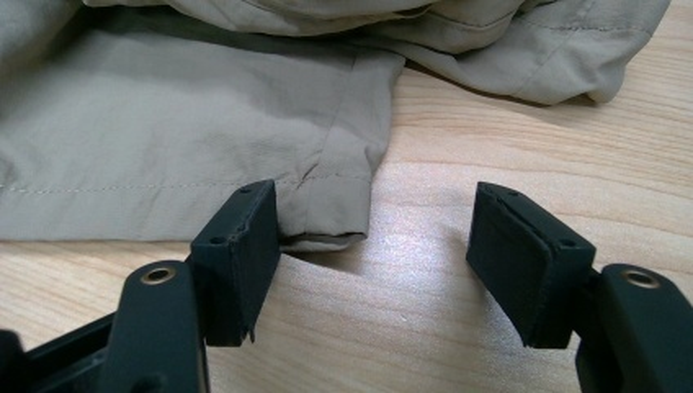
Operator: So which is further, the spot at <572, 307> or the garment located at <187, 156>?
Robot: the garment located at <187, 156>
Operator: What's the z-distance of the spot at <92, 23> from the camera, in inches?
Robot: 6.5 inches
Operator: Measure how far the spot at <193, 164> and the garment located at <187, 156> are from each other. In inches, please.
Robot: 0.2 inches
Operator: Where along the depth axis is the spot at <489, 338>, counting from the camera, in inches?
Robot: 4.0 inches
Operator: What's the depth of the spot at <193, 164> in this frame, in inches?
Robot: 4.6 inches
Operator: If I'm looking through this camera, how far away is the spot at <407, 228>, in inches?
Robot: 4.6 inches
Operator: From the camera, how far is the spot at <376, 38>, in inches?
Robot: 5.7 inches
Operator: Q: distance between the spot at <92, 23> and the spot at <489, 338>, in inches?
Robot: 8.3 inches
